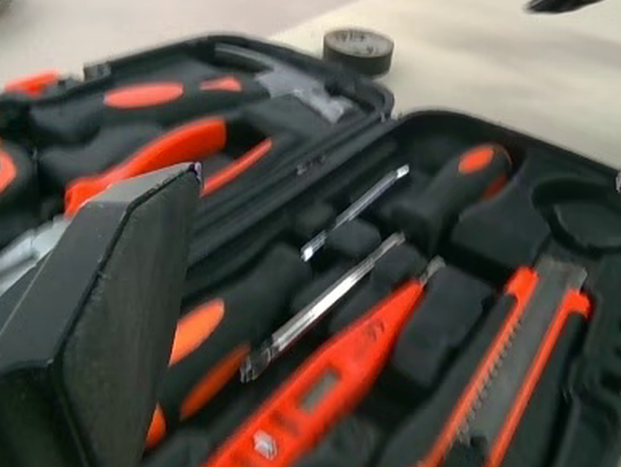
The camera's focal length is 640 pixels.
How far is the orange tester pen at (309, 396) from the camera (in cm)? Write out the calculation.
Physical size ≈ 1.7 cm
Endpoints: (291, 379), (335, 421)
Size in the image = √((335 − 291)² + (421 − 379)²) = 61 px
Depth = focal length × physical size / size in the image = 640 × 1.7 / 61 = 17.8 cm
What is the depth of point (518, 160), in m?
0.320
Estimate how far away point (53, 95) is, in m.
0.305
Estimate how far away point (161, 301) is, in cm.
8.5
